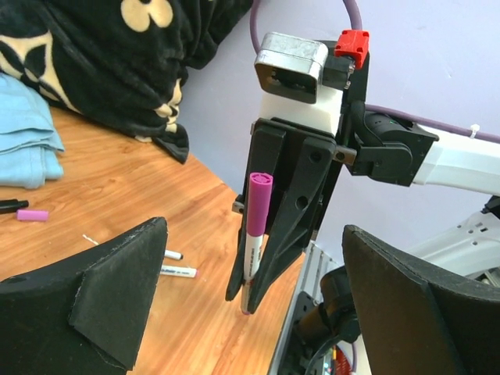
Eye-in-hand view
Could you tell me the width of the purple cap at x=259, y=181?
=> 1.2 centimetres
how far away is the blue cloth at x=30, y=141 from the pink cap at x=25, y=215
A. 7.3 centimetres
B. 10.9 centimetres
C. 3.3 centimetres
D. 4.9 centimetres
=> B
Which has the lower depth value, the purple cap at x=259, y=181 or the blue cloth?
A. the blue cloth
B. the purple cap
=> B
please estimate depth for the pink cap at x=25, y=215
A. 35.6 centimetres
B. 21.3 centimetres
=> A
